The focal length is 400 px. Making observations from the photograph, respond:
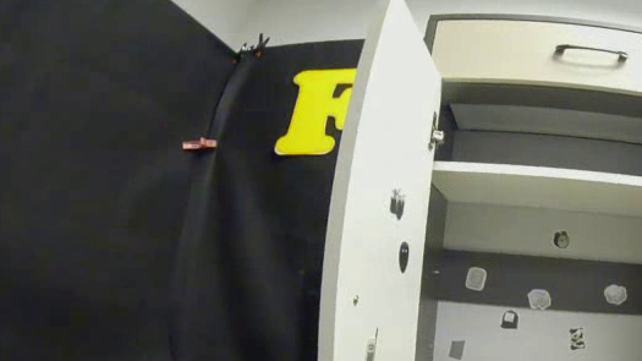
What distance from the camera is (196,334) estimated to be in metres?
1.025

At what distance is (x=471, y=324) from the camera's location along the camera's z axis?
709 mm

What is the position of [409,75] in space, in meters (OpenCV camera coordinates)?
(0.093, -0.142, 0.438)

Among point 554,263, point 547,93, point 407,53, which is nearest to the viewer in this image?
point 407,53

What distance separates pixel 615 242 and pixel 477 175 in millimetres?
393

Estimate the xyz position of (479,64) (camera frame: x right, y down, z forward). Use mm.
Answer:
(236, -224, 576)

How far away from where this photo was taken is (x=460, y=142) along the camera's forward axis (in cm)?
82.5

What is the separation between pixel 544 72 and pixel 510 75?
0.054m

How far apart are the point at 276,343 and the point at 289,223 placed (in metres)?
0.365

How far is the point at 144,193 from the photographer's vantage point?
3.215 ft

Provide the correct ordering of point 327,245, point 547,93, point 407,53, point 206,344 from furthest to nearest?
1. point 206,344
2. point 547,93
3. point 407,53
4. point 327,245

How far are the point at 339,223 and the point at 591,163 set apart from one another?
2.153 feet

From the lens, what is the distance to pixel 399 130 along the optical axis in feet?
1.380

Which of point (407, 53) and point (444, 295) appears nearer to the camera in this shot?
point (407, 53)

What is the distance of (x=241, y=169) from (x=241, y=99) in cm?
27.1

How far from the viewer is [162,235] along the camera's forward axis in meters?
1.016

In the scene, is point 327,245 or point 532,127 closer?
point 327,245

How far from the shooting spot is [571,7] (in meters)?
1.062

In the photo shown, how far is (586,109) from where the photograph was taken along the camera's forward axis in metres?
0.549

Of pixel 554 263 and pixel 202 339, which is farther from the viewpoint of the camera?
pixel 202 339

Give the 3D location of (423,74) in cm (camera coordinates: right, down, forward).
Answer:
(12.3, -16.3, 49.2)

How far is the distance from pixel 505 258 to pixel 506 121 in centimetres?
32.7

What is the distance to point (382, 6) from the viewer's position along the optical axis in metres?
0.365
